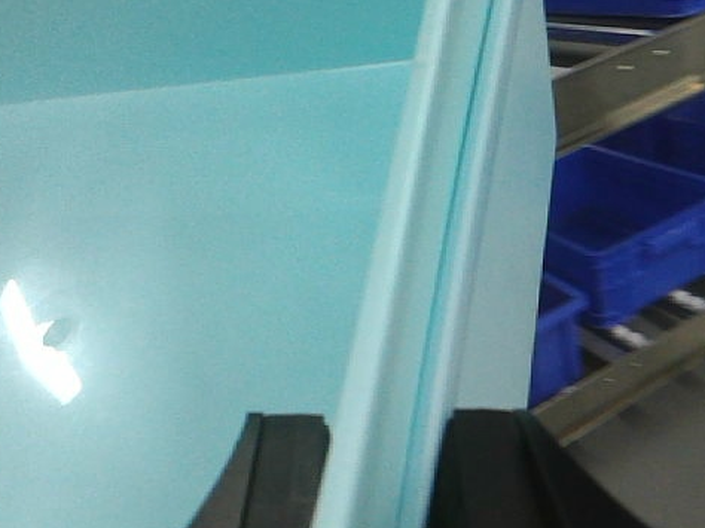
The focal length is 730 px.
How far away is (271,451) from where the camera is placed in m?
0.095

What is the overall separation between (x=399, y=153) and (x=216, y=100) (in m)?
0.163

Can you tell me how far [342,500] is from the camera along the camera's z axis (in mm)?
84

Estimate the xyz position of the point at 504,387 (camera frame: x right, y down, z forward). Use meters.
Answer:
(0.039, 0.032, 0.188)

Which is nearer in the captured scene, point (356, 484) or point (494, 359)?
point (356, 484)

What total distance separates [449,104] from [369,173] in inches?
4.52

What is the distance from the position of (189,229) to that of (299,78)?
69 millimetres

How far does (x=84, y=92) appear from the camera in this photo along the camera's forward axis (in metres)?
0.276

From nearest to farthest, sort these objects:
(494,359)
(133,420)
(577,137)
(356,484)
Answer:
1. (356,484)
2. (494,359)
3. (133,420)
4. (577,137)

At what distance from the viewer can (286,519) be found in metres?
0.086

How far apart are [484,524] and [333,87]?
198 mm

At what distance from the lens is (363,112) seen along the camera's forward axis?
0.816 ft

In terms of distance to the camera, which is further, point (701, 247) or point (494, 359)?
point (701, 247)

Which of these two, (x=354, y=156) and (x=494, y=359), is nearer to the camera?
(x=494, y=359)

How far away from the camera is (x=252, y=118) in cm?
25.8

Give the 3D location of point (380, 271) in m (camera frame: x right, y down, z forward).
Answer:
(0.004, 0.001, 0.109)

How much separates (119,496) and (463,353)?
0.130m

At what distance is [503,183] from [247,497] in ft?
0.367

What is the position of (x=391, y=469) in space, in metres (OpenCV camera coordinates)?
(0.005, 0.027, 0.096)

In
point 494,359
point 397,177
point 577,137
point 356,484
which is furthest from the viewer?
point 577,137

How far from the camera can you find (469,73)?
135 millimetres

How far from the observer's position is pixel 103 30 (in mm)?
265

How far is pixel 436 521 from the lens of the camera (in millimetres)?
105
